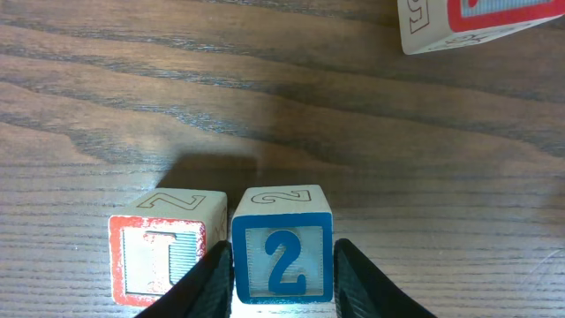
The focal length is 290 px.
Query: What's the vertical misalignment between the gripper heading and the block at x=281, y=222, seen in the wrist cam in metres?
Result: Up by 0.020 meters.
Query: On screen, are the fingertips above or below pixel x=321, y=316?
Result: Above.
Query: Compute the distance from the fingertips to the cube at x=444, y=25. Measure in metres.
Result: 0.085 meters.
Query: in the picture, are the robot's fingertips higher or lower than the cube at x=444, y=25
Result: Lower.
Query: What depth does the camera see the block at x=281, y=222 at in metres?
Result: 0.083 meters.
